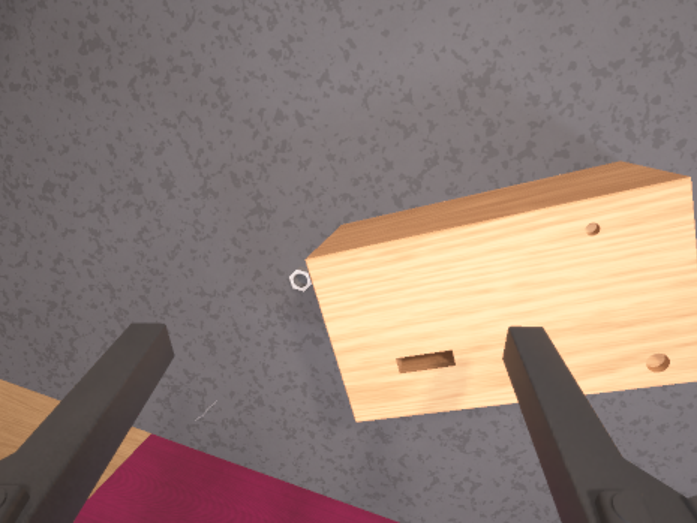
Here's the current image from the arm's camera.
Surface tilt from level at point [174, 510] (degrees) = 90
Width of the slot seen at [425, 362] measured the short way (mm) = 6
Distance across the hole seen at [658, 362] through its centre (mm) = 7
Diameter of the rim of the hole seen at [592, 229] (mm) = 4
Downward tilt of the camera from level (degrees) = 68
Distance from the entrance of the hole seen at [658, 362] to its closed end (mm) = 3
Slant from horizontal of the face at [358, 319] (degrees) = 0
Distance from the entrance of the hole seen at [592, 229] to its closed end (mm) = 3
